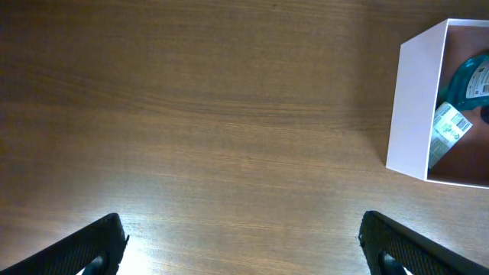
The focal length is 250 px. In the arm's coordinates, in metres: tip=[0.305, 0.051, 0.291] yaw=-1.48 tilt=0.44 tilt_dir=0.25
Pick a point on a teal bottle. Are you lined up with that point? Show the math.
Teal bottle: at (466, 95)
Where the gripper would land: (258, 155)
Gap right in the picture: about 0.281 m
Gap up in the picture: about 0.090 m
Picture right, in the arm's axes = (cos(yaw), sin(yaw)) = (cos(-1.48), sin(-1.48)) = (0.091, -0.996)
Picture up, in the arm's axes = (-sin(yaw), cos(yaw)) = (0.996, 0.091)
Move = gap right * picture right + gap up * picture up = 0.281 * (0.091, -0.996) + 0.090 * (0.996, 0.091) = (0.115, -0.272) m
New position = tip + move = (0.305, 0.051) + (0.115, -0.272) = (0.420, -0.221) m
Length of the move = sqrt(0.115^2 + (-0.272)^2) = 0.295 m
Lined up (within 0.02 m)? 0.295 >= 0.02, so no
